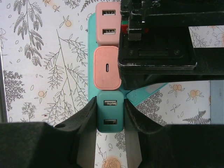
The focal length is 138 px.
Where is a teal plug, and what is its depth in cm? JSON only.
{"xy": [110, 112], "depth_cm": 12.6}
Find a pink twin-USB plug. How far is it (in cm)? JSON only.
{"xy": [108, 17], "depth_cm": 13.1}
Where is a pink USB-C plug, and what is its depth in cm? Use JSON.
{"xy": [107, 68], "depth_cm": 13.2}
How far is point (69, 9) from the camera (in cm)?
19.7
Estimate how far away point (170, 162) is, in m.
0.030
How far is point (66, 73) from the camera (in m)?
0.198
